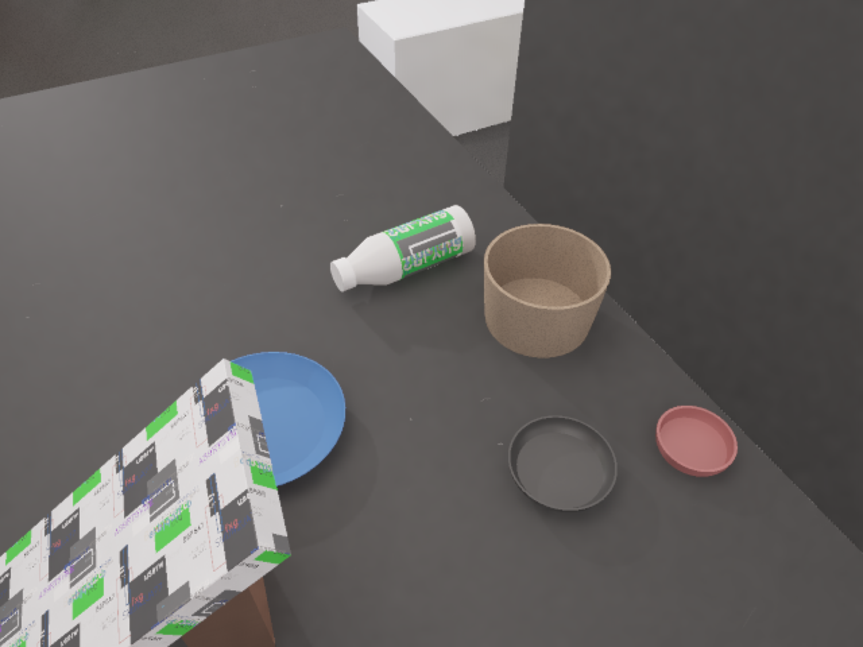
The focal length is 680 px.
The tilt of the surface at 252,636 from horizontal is 90°.
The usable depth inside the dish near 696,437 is 1.1 centimetres.
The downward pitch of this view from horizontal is 47°.
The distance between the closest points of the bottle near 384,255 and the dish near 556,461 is 19.9 centimetres.
